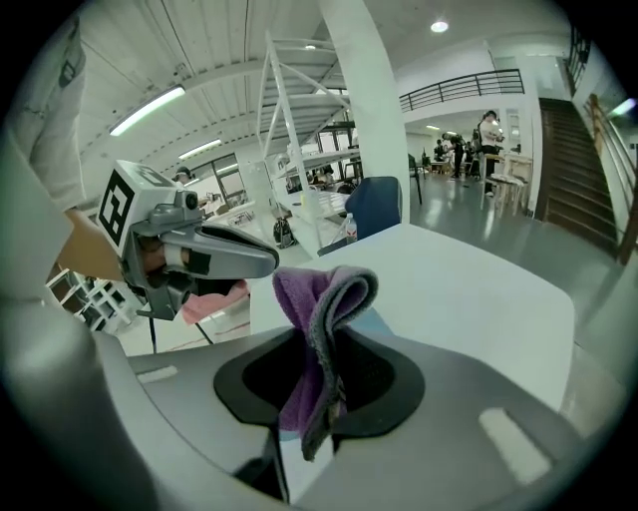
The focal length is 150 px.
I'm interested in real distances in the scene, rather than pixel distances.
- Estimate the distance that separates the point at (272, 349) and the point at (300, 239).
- approximately 188.7 centimeters
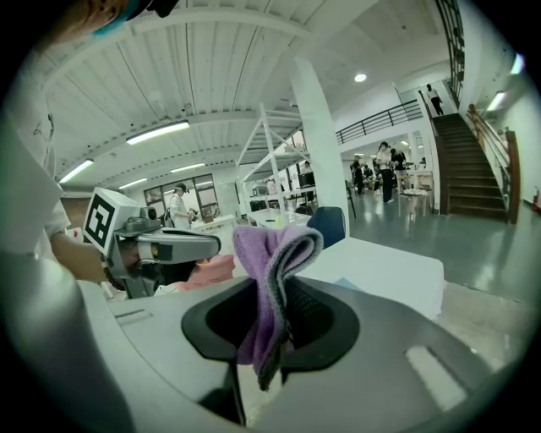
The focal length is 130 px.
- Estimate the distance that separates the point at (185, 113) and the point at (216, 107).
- approximately 59.2 centimeters
